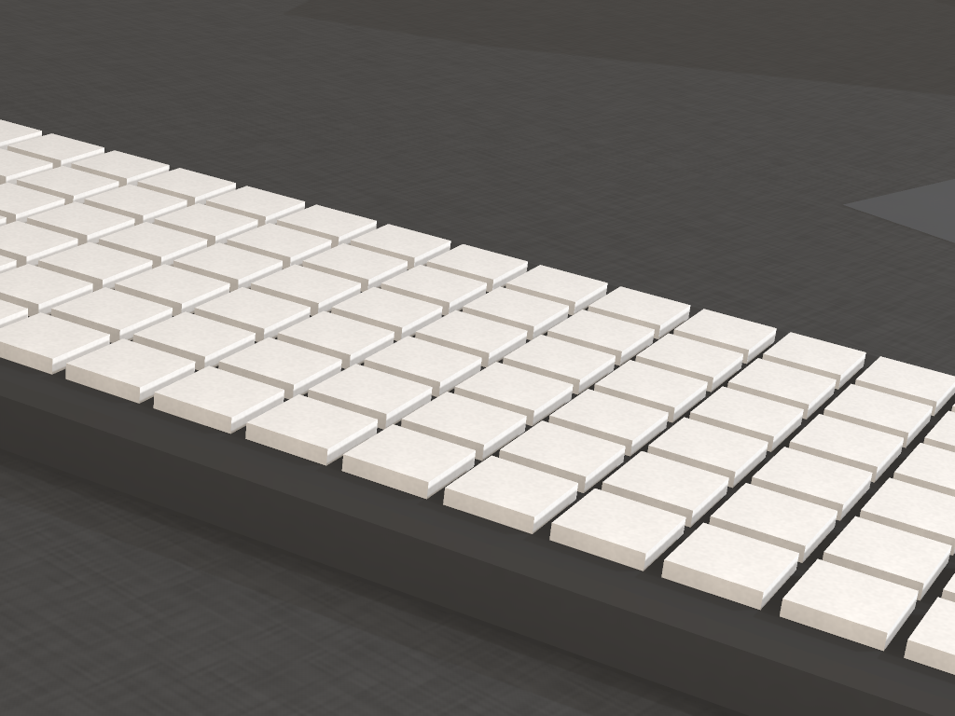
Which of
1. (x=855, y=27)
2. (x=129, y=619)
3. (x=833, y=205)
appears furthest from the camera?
(x=855, y=27)

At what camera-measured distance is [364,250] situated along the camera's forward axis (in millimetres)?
413

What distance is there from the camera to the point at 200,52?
0.637 m

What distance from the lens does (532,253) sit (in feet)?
1.568

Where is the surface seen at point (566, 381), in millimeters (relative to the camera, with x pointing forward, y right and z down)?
(358, 16, 4)

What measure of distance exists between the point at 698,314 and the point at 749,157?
20.0 cm

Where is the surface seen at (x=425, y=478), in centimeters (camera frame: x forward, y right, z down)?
(31.0, -0.8, 1.9)

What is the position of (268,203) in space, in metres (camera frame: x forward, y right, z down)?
(0.436, -0.047, -0.035)

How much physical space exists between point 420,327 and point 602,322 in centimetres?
3.7

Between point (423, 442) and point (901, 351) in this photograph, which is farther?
point (901, 351)

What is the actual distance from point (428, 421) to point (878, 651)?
0.295 feet

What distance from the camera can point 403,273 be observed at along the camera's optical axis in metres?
0.402

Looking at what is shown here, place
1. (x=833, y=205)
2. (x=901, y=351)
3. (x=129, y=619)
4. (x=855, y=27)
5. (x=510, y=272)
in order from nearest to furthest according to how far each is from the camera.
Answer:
(x=129, y=619)
(x=510, y=272)
(x=901, y=351)
(x=833, y=205)
(x=855, y=27)

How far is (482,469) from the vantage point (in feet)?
1.036

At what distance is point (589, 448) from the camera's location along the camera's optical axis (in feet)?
1.077

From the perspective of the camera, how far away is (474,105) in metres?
0.609

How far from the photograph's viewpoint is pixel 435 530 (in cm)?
30.1

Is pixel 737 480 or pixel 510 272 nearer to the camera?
pixel 737 480

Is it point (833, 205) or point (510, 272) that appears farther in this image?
point (833, 205)

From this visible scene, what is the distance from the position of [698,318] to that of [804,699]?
131 mm

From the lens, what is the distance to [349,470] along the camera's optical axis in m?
0.316

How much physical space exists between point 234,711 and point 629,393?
110mm

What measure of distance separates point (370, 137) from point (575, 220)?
3.28 inches
